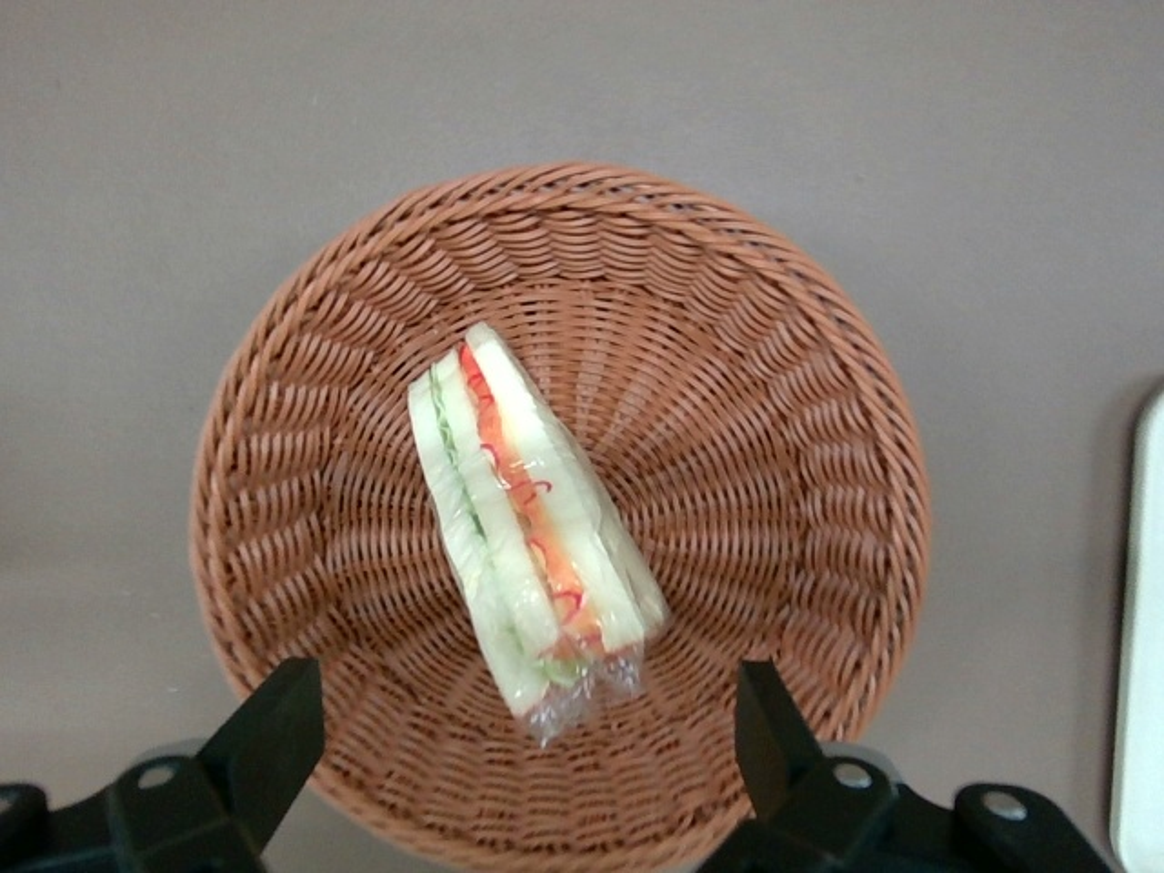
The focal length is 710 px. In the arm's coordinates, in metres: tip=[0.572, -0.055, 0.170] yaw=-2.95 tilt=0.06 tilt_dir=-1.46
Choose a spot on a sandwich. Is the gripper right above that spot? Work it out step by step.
Sandwich: pixel (530, 519)
Spot straight below the gripper: (545, 601)
Error right in the image ≈ -0.006 m
Error up in the image ≈ 0.022 m
Image right, in the arm's axes = (cos(yaw), sin(yaw)) = (cos(-2.95), sin(-2.95)) = (-0.982, -0.190)
Image up, in the arm's axes = (-sin(yaw), cos(yaw)) = (0.190, -0.982)
Move = error right × image right + error up × image up = -0.006 × (-0.982, -0.190) + 0.022 × (0.190, -0.982) = (0.010, -0.020) m
Target = tip + move = (0.572, -0.055) + (0.010, -0.020) = (0.582, -0.075) m
Length of the move = √(0.010² + (-0.020)²) = 0.022 m
Lined up (within 0.02 m)? 0.022 ≥ 0.02, so no
